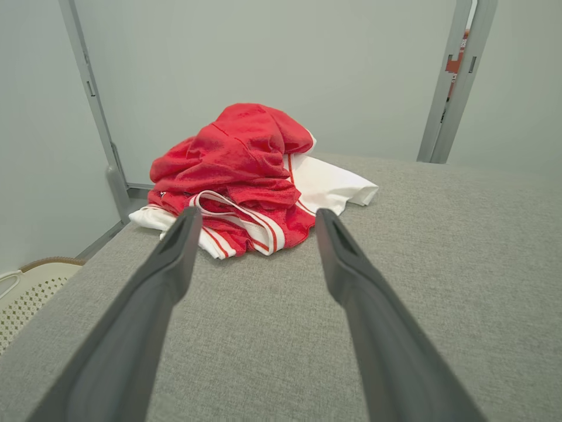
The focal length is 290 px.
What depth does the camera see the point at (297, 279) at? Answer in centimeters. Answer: approximately 26.0 cm
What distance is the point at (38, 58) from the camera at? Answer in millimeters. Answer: approximately 494 mm
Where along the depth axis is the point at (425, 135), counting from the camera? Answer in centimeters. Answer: approximately 76.3 cm
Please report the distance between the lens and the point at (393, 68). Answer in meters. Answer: approximately 0.690 m
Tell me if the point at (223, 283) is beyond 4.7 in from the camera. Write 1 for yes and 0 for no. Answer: 1
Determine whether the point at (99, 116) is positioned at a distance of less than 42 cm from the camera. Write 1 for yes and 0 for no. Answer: 0
